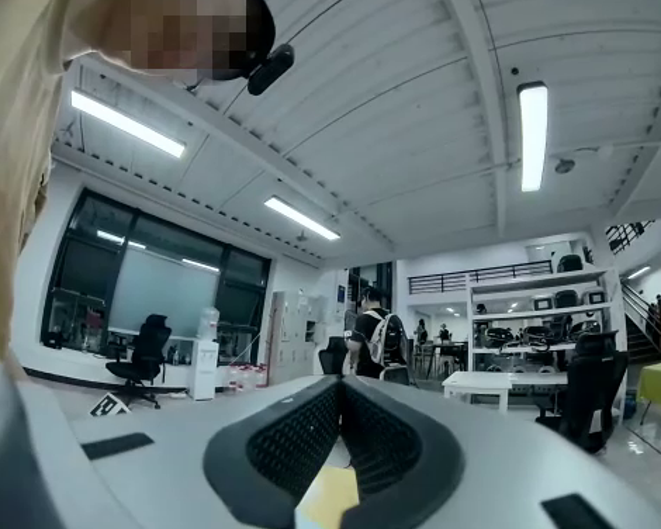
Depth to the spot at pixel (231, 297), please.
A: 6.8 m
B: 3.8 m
B
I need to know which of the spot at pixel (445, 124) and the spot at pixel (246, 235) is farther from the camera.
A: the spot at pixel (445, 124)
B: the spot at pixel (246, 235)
B
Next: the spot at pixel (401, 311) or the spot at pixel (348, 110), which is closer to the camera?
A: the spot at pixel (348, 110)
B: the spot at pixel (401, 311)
A
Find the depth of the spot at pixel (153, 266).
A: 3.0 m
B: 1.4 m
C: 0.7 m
A
